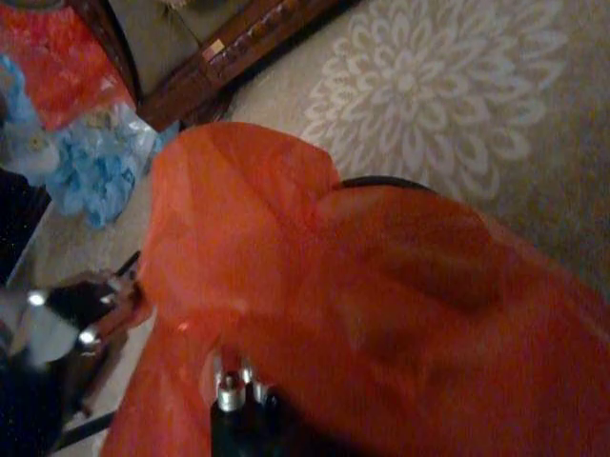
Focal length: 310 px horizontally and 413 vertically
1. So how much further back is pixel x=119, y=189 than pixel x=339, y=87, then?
Pixel x=119, y=189 sits 39.7 centimetres further back.
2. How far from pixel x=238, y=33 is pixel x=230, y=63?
Best guess: 6.3 centimetres.
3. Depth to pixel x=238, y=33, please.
It's roughly 67.0 centimetres from the lens.
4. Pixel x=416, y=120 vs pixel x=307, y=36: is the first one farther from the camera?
no
